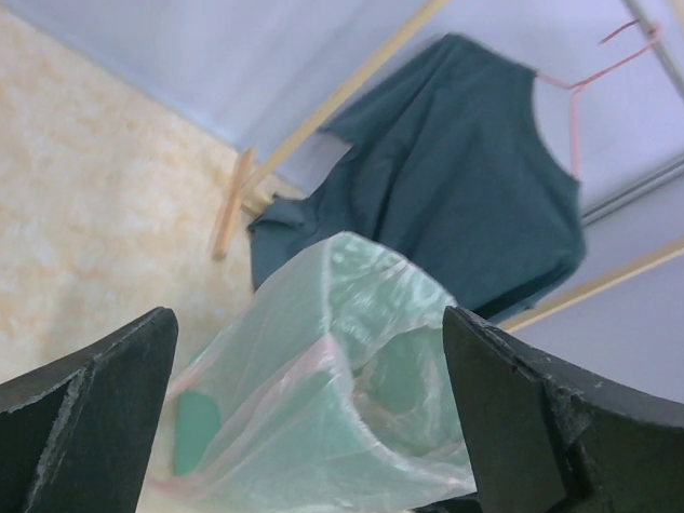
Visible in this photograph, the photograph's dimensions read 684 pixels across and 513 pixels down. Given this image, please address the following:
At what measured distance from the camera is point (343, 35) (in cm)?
74.1

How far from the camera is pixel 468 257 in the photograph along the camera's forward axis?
67.5cm

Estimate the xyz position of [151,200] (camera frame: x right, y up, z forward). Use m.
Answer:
(-0.266, 0.078, 0.633)

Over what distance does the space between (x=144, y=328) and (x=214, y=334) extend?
495 millimetres

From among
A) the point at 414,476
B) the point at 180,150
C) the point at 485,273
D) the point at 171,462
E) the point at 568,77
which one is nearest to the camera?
the point at 414,476

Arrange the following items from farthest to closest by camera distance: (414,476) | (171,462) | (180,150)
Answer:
(180,150), (171,462), (414,476)

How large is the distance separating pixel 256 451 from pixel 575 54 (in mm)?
795

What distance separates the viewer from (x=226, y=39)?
721 mm

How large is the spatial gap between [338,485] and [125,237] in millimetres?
402

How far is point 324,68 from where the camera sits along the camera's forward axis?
781 millimetres

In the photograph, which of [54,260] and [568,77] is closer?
[54,260]

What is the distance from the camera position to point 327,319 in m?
0.363

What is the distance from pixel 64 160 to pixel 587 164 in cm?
94.7

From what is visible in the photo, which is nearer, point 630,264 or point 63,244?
point 63,244

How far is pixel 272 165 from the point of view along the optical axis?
699 mm

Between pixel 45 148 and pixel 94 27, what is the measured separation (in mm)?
249

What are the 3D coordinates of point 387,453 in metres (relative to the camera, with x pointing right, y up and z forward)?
(0.031, -0.136, 0.326)

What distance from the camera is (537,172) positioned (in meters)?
0.628

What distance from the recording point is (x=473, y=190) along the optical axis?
27.02 inches

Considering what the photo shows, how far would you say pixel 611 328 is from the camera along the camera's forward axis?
956 mm

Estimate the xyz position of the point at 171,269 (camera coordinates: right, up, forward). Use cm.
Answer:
(-22.3, -1.7, 59.5)

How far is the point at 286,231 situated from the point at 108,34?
16.14 inches

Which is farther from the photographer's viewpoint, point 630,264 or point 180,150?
point 630,264
